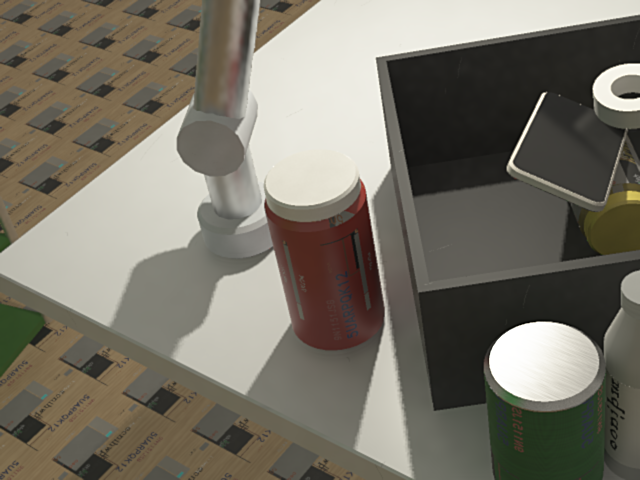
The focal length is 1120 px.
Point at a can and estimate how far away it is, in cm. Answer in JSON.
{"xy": [546, 404], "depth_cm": 66.3}
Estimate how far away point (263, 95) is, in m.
1.169
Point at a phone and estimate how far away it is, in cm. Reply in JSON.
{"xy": [568, 152], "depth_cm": 85.4}
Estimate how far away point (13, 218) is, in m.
2.193
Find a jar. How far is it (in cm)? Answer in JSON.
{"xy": [325, 248], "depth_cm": 79.8}
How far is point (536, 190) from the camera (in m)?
0.980
